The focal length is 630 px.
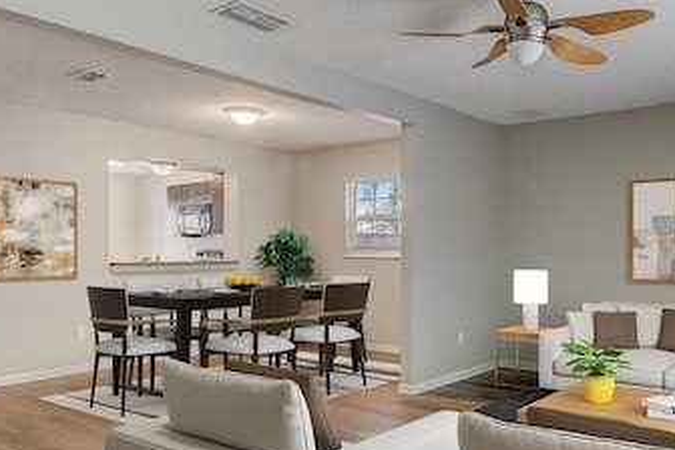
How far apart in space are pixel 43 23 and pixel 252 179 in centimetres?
486

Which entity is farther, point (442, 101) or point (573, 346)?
point (442, 101)

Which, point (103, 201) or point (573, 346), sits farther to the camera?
point (103, 201)

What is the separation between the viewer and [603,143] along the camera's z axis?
5.74 m

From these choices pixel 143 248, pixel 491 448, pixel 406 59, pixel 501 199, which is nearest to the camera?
pixel 491 448

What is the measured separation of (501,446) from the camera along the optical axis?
1.27 m

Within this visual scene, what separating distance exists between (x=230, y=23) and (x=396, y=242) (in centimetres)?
430

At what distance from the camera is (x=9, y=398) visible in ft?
17.9

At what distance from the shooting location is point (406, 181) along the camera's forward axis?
17.8 feet

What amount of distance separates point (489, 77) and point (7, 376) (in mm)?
5003

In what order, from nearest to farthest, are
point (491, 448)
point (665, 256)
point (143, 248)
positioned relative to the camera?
1. point (491, 448)
2. point (665, 256)
3. point (143, 248)

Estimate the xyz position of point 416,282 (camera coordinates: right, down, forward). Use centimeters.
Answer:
(70, 50, 531)

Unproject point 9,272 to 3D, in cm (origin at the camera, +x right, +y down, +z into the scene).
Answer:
(-296, 45, 621)

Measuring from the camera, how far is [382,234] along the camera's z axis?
786 centimetres

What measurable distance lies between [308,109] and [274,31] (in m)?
2.13

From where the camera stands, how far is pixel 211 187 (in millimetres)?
9845

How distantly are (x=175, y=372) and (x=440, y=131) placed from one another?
13.5ft

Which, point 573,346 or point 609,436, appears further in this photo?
point 573,346

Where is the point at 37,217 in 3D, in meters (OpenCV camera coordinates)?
(-2.80, -0.05, 6.43)

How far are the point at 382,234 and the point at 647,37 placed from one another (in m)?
4.50

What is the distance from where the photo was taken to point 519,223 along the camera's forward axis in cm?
634

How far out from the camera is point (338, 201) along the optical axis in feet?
26.9

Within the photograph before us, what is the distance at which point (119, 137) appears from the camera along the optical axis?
277 inches
